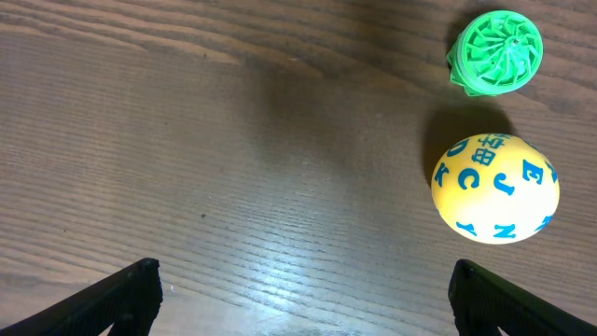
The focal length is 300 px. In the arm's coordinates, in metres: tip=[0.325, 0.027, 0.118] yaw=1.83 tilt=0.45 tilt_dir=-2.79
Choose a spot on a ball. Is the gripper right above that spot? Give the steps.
Ball: pixel (495, 187)
Going straight down, the gripper lands at: (307, 213)
Offset right in the picture ≈ 0.100 m
Offset up in the picture ≈ 0.024 m
Picture right, in the arm's axes = (cos(yaw), sin(yaw)) = (cos(1.83), sin(1.83)) = (-0.256, 0.967)
Picture up, in the arm's axes = (-sin(yaw), cos(yaw)) = (-0.967, -0.256)
Move = offset right · picture right + offset up · picture up = 0.100 · (-0.256, 0.967) + 0.024 · (-0.967, -0.256) = (-0.049, 0.091) m
Target = tip + move = (0.325, 0.027) + (-0.049, 0.091) = (0.276, 0.118) m
Distance to move = √((-0.049)² + 0.091²) = 0.103 m
Lined up (within 0.02 m)? 0.103 ≥ 0.02, so no
